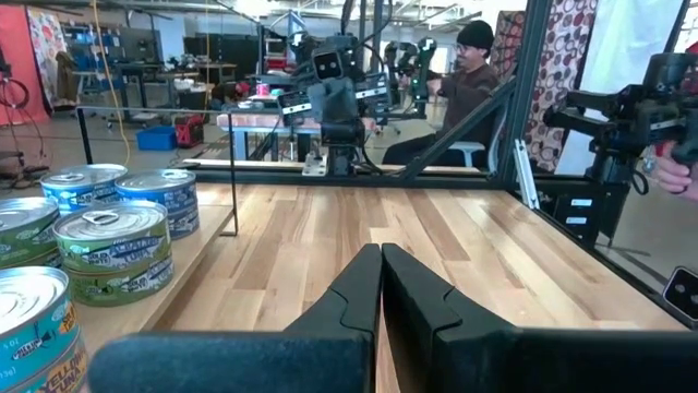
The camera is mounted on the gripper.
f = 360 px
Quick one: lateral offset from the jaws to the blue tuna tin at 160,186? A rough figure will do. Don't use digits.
left nine inches
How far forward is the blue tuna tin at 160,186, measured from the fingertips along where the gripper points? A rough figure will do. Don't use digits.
eleven inches
